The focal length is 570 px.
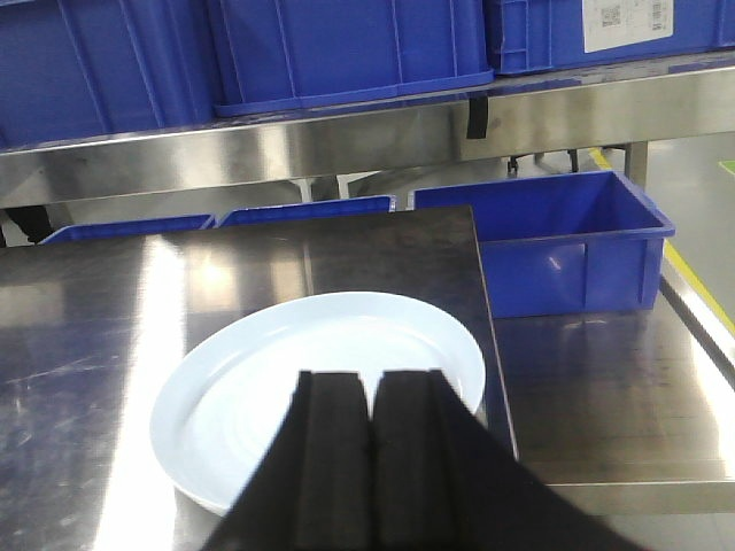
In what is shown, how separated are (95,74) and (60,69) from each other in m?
0.035

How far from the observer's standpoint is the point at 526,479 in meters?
0.080

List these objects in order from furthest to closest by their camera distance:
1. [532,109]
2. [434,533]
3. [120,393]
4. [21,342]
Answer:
1. [532,109]
2. [21,342]
3. [120,393]
4. [434,533]

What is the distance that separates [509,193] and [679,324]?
15.88 inches

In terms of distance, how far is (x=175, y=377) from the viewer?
13.22 inches

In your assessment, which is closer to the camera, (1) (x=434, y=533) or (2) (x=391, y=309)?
(1) (x=434, y=533)

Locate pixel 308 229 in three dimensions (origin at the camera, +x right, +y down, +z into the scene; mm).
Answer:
(-59, -26, 575)

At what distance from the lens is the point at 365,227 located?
557mm

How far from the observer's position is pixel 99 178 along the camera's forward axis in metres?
0.588

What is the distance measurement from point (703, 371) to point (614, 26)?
0.579 m

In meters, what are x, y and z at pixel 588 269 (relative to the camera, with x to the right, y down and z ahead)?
(0.409, 0.028, 1.069)

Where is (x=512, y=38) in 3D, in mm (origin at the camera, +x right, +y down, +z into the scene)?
(152, -227, 608)

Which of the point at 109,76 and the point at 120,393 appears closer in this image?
the point at 120,393

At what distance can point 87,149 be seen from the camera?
0.580 meters

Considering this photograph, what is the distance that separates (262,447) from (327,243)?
0.259 metres

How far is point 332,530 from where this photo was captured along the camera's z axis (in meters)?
0.074

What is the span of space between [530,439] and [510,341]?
0.858 ft

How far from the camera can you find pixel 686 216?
82.16 inches

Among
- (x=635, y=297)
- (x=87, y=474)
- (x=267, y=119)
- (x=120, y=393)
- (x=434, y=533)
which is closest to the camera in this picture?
(x=434, y=533)

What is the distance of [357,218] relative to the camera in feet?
1.912

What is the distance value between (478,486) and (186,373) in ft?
0.964

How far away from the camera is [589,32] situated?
607 millimetres
